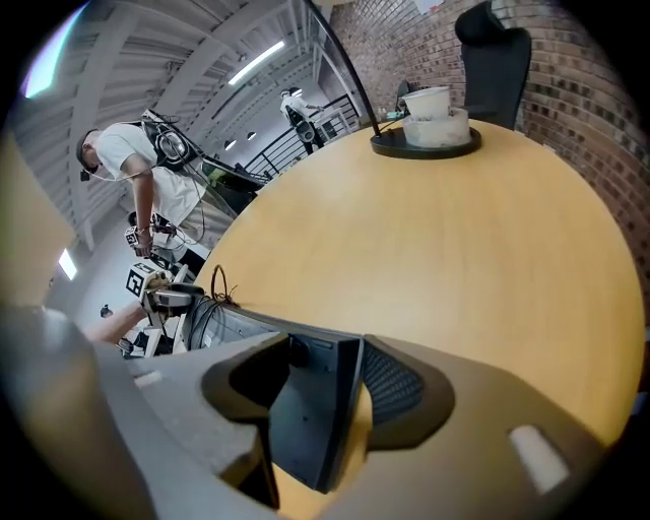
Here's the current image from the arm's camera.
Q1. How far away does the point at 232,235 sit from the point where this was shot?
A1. 52.1cm

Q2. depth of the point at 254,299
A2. 21.2cm

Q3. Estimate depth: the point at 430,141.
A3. 16.9cm

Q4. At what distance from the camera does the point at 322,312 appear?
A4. 14.2cm

